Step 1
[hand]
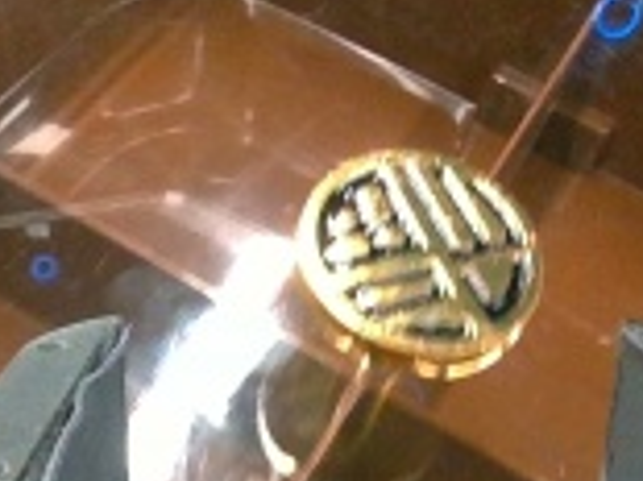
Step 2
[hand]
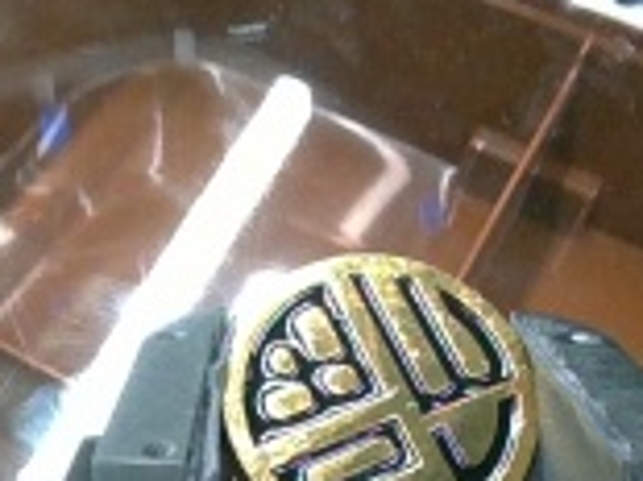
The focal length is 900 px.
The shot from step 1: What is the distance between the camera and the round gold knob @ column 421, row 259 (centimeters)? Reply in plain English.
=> The distance from the camera to the round gold knob @ column 421, row 259 is 12.5 cm.
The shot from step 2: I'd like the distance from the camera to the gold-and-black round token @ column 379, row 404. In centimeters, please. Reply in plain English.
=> Along the camera's viewing axis, the gold-and-black round token @ column 379, row 404 is 9.2 cm out.
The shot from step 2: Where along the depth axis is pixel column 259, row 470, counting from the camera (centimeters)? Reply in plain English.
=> The range from the camera to pixel column 259, row 470 is 8.7 cm.
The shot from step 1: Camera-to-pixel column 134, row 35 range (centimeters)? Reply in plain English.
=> Pixel column 134, row 35 has a depth from the camera of 26.8 cm.
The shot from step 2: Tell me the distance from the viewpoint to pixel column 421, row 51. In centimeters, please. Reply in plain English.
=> The z-distance from the camera to pixel column 421, row 51 is 23.5 cm.
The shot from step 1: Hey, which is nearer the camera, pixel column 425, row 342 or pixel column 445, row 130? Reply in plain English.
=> Pixel column 425, row 342 and pixel column 445, row 130 differ in depth, and the closer of them is pixel column 425, row 342.
